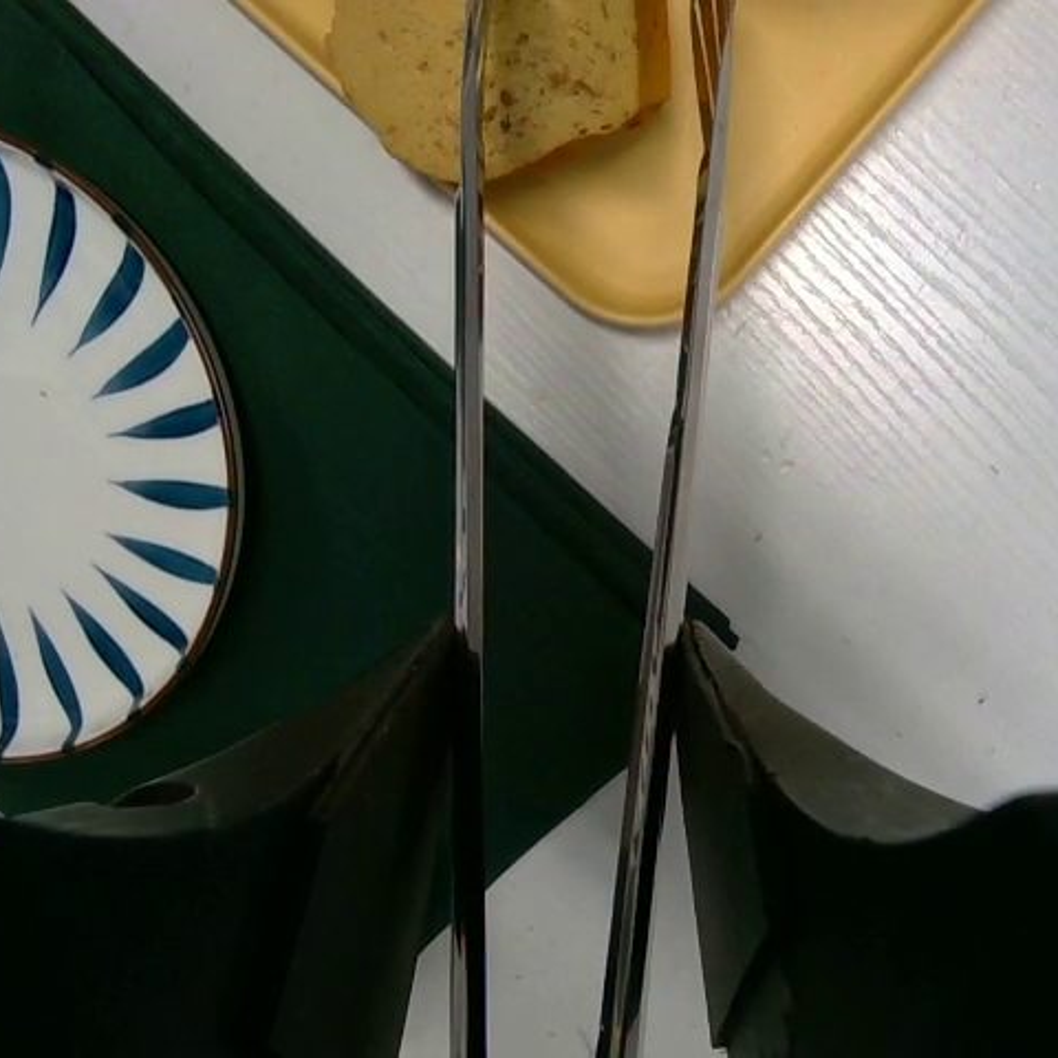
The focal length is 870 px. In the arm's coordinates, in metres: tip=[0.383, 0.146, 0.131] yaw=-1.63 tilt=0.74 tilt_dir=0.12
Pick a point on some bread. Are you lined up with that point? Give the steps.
Bread: pixel (576, 67)
Going straight down, the gripper lands at: (635, 548)
Gap right in the image ≈ -0.013 m
Gap up in the image ≈ 0.117 m
Image right, in the arm's axes = (cos(yaw), sin(yaw)) = (cos(-1.63), sin(-1.63)) = (-0.059, -0.998)
Image up, in the arm's axes = (-sin(yaw), cos(yaw)) = (0.998, -0.059)
Move = gap right × image right + gap up × image up = -0.013 × (-0.059, -0.998) + 0.117 × (0.998, -0.059) = (0.118, 0.006) m
New position = tip + move = (0.383, 0.146) + (0.118, 0.006) = (0.501, 0.152) m
Distance to move = √(0.118² + 0.006²) = 0.118 m
Lined up (within 0.02 m)? 0.118 ≥ 0.02, so no
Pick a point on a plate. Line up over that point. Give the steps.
Plate: pixel (71, 463)
Going straight down, the gripper lands at: (635, 548)
Gap right in the image ≈ -0.183 m
Gap up in the image ≈ 0.020 m
Image right, in the arm's axes = (cos(yaw), sin(yaw)) = (cos(-1.63), sin(-1.63)) = (-0.059, -0.998)
Image up, in the arm's axes = (-sin(yaw), cos(yaw)) = (0.998, -0.059)
Move = gap right × image right + gap up × image up = -0.183 × (-0.059, -0.998) + 0.020 × (0.998, -0.059) = (0.031, 0.181) m
New position = tip + move = (0.383, 0.146) + (0.031, 0.181) = (0.414, 0.327) m
Distance to move = √(0.031² + 0.181²) = 0.184 m
Lined up before the move (within 0.02 m)? 0.184 ≥ 0.02, so no
